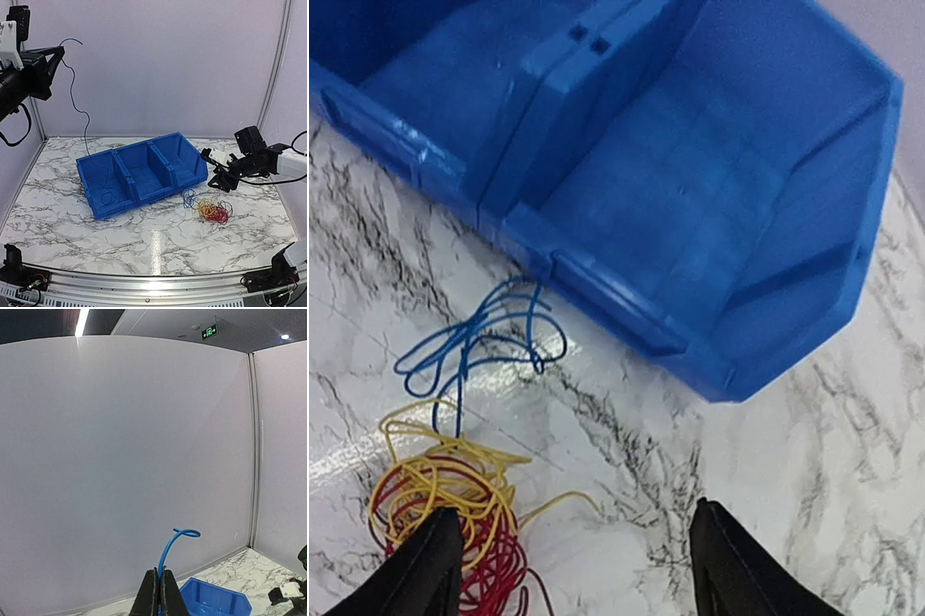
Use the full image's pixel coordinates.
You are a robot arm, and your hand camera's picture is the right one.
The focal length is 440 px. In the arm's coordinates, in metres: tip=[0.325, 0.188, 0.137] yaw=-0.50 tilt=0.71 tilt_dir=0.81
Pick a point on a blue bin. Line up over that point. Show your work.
Blue bin: pixel (791, 310)
Spot straight below the gripper: (523, 462)
Offset right in the picture ≈ 0.113 m
Offset up in the picture ≈ 0.067 m
Picture right, in the arm's axes = (cos(yaw), sin(yaw)) = (cos(-0.50), sin(-0.50)) = (0.878, -0.479)
Picture up, in the arm's axes = (-sin(yaw), cos(yaw)) = (0.479, 0.878)
Move = offset right × picture right + offset up × picture up = 0.113 × (0.878, -0.479) + 0.067 × (0.479, 0.878) = (0.131, 0.005) m
Goal = tip + move = (0.325, 0.188) + (0.131, 0.005) = (0.456, 0.193) m
Distance to move = √(0.131² + 0.005²) = 0.131 m
Lined up before the move (within 0.02 m)? 0.131 ≥ 0.02, so no
